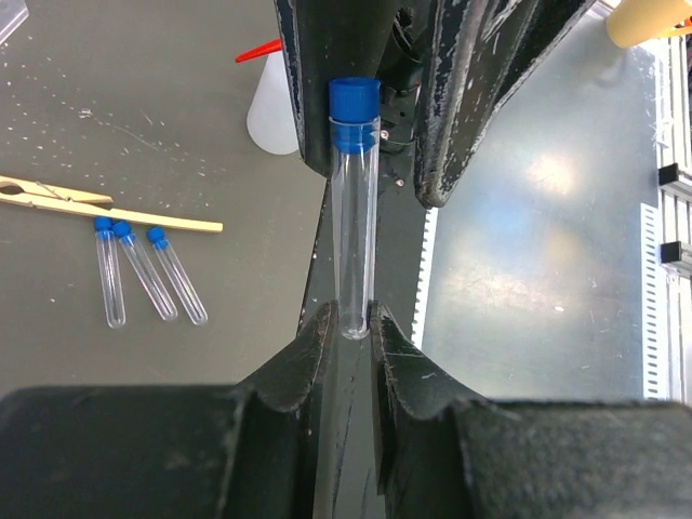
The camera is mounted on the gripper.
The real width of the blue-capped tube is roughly 1.3 cm.
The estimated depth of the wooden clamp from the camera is 33.0 cm.
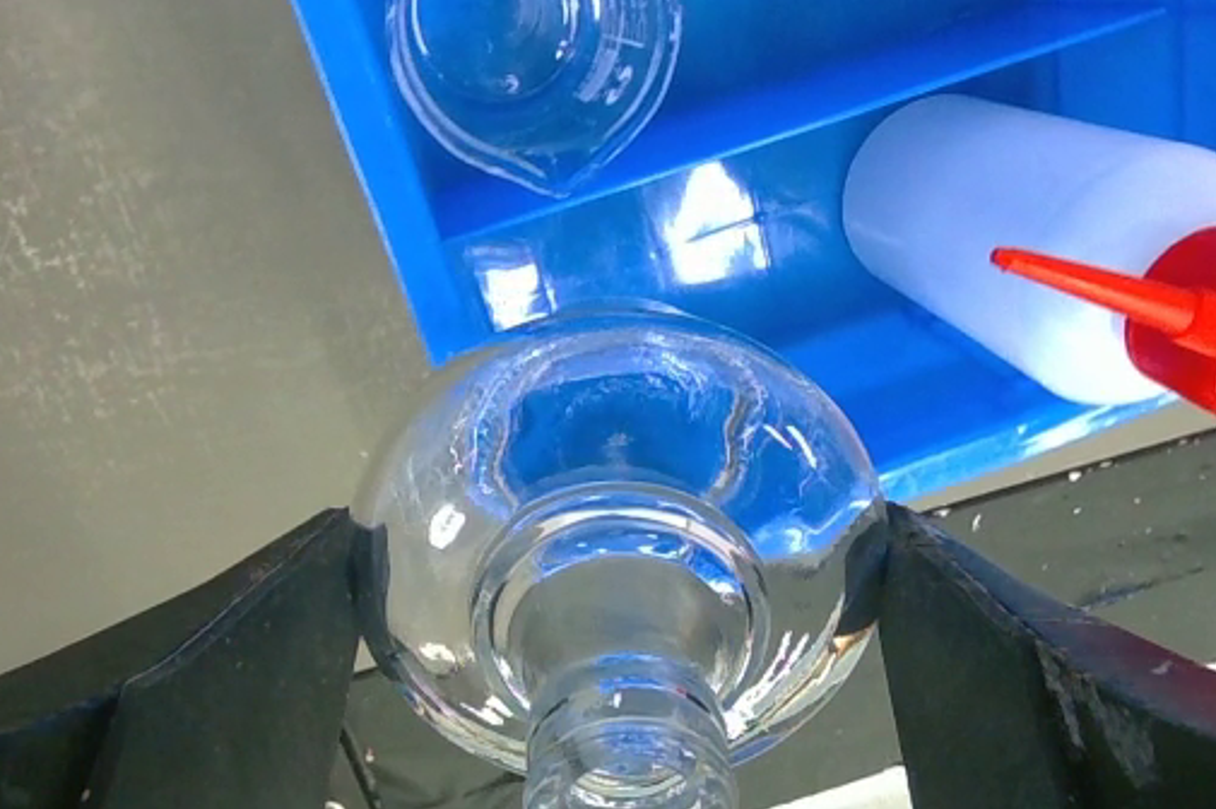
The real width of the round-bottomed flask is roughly 7.2 cm.
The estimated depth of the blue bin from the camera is 17.8 cm.
